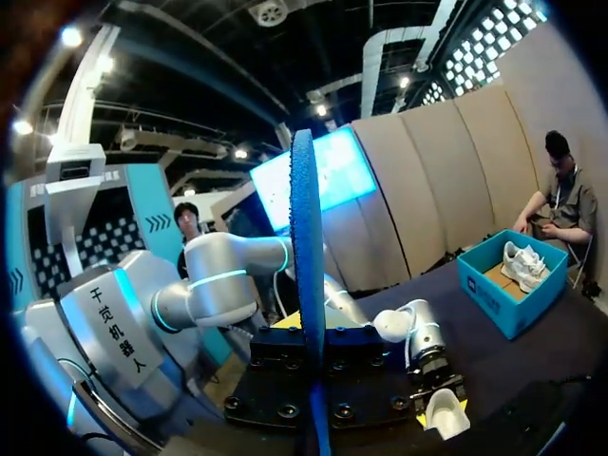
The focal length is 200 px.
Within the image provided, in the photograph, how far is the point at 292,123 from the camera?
17.235 ft

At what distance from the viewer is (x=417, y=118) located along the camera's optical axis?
1777 mm

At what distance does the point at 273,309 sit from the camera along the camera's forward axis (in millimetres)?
2518

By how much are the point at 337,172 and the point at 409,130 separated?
1.018 meters

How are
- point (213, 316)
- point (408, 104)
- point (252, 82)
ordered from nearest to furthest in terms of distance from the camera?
1. point (213, 316)
2. point (252, 82)
3. point (408, 104)

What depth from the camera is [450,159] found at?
1.803 meters

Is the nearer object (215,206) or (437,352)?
(437,352)

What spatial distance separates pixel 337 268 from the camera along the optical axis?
2342mm

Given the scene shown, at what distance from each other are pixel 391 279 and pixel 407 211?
30.25 inches

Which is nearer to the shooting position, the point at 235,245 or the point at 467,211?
the point at 235,245

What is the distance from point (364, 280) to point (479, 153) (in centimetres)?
213.2

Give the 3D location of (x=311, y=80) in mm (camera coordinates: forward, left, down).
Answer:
(4109, 174, -4008)

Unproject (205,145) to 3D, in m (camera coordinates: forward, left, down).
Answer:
(4.523, 3.097, -2.428)

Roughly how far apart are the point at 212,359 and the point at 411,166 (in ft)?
10.523

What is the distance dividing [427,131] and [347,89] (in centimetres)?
420.2

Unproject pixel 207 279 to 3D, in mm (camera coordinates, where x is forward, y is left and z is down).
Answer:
(324, 204, 85)

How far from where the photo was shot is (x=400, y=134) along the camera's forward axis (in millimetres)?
1818

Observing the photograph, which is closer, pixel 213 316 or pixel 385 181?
pixel 213 316

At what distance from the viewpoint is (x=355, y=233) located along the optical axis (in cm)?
200.8

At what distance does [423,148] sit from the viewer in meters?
1.851

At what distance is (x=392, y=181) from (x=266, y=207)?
1255 millimetres

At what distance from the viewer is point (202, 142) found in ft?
14.528

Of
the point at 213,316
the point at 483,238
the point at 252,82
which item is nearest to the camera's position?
the point at 213,316
